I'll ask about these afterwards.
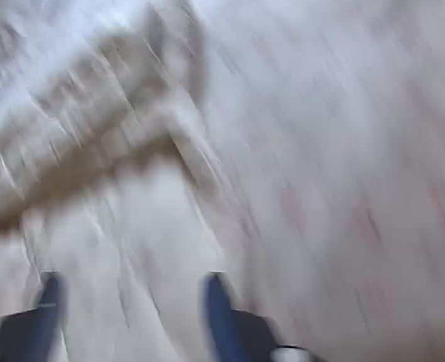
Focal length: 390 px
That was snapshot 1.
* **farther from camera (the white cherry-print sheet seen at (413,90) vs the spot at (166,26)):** The spot at (166,26)
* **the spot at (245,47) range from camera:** 36.6 cm
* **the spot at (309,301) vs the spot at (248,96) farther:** The spot at (248,96)
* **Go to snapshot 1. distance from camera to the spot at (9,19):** 87.1 cm
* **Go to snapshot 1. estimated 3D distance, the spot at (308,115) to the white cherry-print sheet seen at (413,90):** 8.8 cm
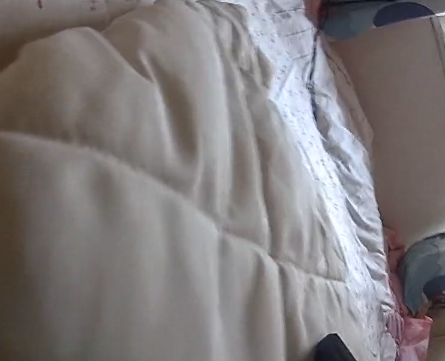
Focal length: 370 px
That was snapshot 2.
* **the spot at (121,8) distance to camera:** 20.5 cm
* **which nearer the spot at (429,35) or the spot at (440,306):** The spot at (429,35)
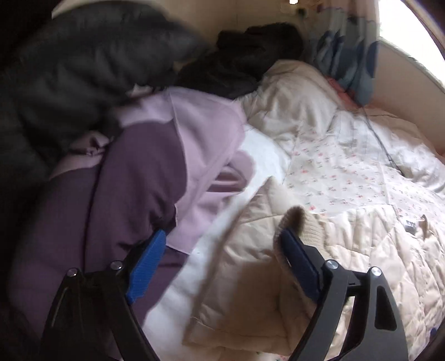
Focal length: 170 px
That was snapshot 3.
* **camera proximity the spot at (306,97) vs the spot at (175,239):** The spot at (175,239)
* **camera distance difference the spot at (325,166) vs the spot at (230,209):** 15.2 cm
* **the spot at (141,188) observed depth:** 8.9 cm
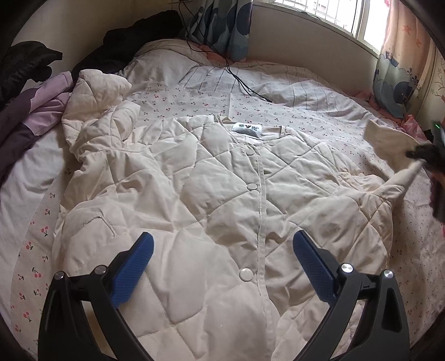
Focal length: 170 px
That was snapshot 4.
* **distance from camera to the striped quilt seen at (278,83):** 57.8 cm
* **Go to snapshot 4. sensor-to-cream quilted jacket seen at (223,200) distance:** 22.9 cm
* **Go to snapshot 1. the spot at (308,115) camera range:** 29.6 cm
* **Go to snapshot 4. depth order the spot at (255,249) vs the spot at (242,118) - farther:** The spot at (242,118)
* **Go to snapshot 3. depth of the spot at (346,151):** 39.6 cm
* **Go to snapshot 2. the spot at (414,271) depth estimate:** 133.5 cm
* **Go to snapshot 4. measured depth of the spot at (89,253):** 9.4 cm
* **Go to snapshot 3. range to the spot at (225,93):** 38.5 cm
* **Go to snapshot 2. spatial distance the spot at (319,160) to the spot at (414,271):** 91.5 cm
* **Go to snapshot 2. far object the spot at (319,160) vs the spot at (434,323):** The spot at (434,323)
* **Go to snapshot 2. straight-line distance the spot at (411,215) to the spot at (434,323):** 69.9 cm
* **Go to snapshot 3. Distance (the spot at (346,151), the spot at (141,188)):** 51.6 cm
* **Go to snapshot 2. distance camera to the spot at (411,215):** 136.2 cm
